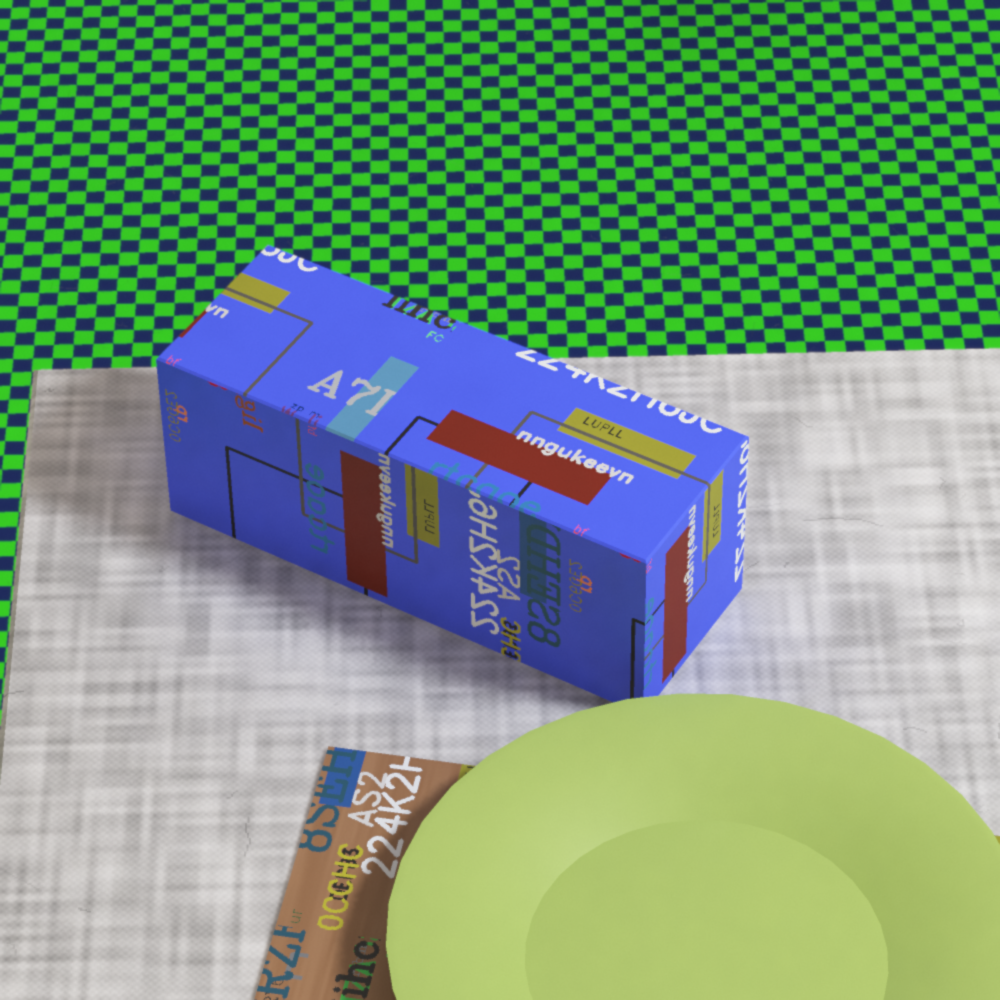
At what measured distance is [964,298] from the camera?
282.6cm

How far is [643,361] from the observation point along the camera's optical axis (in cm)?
142.1

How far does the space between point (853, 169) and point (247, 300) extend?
163.8 centimetres

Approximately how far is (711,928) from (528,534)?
0.141m

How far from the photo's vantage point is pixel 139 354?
279.3cm

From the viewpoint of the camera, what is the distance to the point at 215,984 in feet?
4.007

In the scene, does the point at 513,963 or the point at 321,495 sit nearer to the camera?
the point at 513,963

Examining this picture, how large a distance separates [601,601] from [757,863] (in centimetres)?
9.9

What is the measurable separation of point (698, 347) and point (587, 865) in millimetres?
1565

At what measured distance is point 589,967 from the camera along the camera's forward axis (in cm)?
121.7

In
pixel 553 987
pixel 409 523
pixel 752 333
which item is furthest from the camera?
pixel 752 333

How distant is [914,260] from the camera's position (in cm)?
285.6

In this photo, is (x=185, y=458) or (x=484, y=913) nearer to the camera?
(x=484, y=913)

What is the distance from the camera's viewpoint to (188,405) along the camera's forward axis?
132.5cm

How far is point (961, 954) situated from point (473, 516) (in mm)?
213

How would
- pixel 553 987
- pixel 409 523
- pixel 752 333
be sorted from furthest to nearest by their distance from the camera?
pixel 752 333, pixel 409 523, pixel 553 987

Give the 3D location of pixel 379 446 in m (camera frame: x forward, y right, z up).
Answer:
(1.287, -0.039, 0.017)

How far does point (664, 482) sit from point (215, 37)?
6.007 ft

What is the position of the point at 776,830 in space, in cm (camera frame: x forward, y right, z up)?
(125.6, 8.8, -10.5)

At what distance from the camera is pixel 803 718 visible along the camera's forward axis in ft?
4.174

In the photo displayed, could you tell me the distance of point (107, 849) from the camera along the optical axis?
1.261m

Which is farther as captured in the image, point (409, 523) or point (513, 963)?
point (409, 523)

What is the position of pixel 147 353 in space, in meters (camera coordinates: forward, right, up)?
(2.793, -0.248, 0.103)
